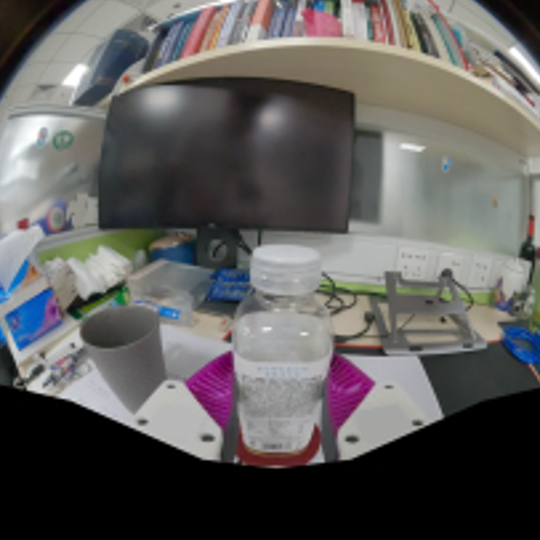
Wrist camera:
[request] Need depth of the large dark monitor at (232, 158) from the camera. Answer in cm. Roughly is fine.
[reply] roughly 40 centimeters
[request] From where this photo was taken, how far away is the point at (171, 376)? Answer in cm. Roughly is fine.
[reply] roughly 25 centimeters
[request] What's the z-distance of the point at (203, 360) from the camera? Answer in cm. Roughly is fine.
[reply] roughly 29 centimeters
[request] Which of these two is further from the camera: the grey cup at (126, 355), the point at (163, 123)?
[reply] the point at (163, 123)
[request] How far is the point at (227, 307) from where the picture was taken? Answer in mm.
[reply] roughly 444 millimeters
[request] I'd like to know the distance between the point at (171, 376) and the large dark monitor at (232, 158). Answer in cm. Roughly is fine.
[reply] roughly 38 centimeters
